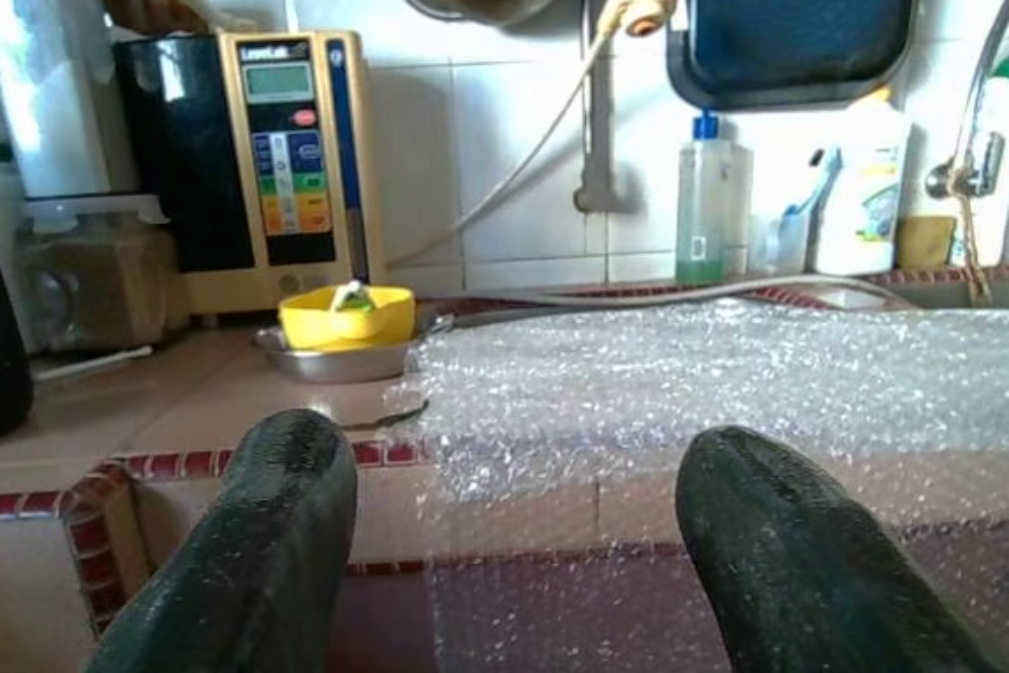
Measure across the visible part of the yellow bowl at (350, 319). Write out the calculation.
Real size ≈ 10.4 cm
Edge pixels: (280, 319), (414, 319)
Size in pixels = 414 - 280 = 134 px
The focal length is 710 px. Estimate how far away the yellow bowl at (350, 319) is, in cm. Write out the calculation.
Depth = focal length · real size / size in pixels = 710 · 10.4 / 134 = 55.1 cm
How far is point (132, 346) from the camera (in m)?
0.67
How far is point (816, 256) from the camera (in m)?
0.92
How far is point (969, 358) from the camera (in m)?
0.44
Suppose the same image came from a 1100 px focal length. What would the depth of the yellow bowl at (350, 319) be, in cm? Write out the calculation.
Depth = focal length · real size / size in pixels = 1100 · 10.4 / 134 = 85.4 cm
